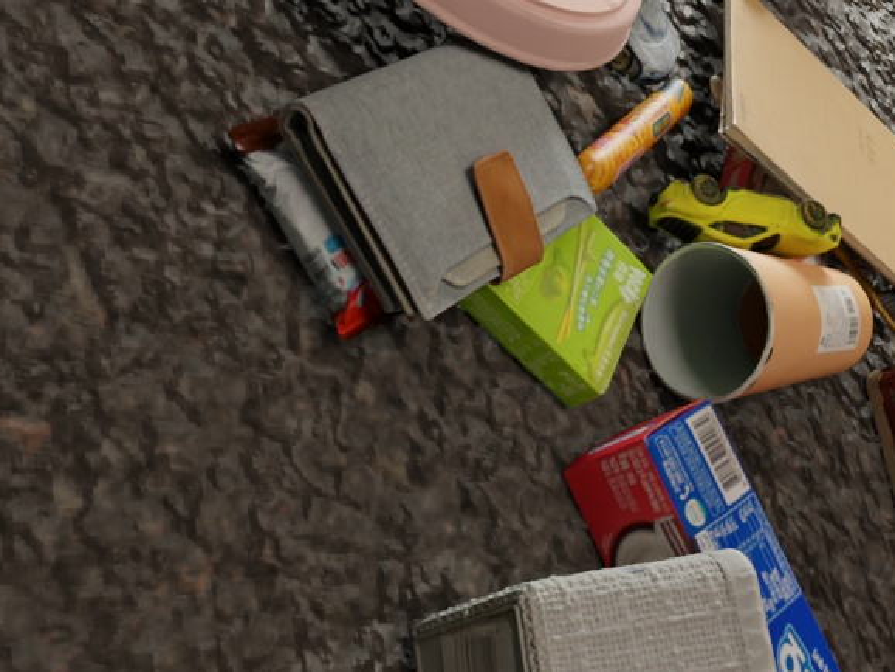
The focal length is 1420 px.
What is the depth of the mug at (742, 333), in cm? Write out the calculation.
Edges: (640, 323), (874, 323)
Real size ~ 12.1 cm
Apparent size = 874 - 640 = 234 px
Depth = focal length * real size / apparent size = 1420 * 12.1 / 234 = 73.4 cm
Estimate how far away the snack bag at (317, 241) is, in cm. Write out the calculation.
Edges: (246, 122), (367, 329)
Real size ~ 9.8 cm
Apparent size = sqrt((367 - 246)**2 + (329 - 122)**2) = 240 px
Depth = focal length * real size / apparent size = 1420 * 9.8 / 240 = 58.0 cm
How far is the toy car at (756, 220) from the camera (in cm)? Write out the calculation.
Edges: (651, 201), (841, 233)
Real size ~ 10.2 cm
Apparent size = sqrt((841 - 651)**2 + (233 - 201)**2) = 193 px
Depth = focal length * real size / apparent size = 1420 * 10.2 / 193 = 75.0 cm
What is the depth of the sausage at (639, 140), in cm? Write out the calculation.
Edges: (584, 177), (691, 87)
Real size ~ 7.3 cm
Apparent size = sqrt((691 - 584)**2 + (177 - 87)**2) = 140 px
Depth = focal length * real size / apparent size = 1420 * 7.3 / 140 = 74.0 cm
